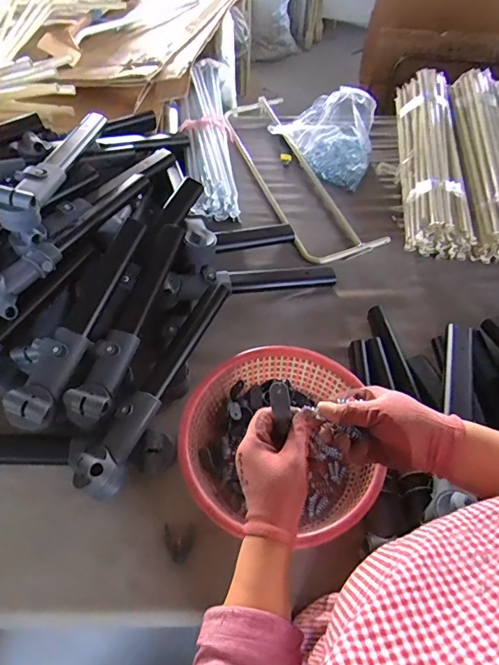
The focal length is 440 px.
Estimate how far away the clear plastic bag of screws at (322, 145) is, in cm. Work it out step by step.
Edges: (280, 125), (353, 191)
Physical span ≈ 26.2 cm
Span in the image = √((353 − 280)² + (191 − 125)²) = 98 px
Depth = focal length × physical span / span in the image = 440 × 26.2 / 98 = 117.6 cm
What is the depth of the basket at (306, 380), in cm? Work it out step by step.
Edges: (181, 468), (385, 468)
Physical span ≈ 32.1 cm
Span in the image = 385 − 181 = 204 px
Depth = focal length × physical span / span in the image = 440 × 32.1 / 204 = 69.2 cm
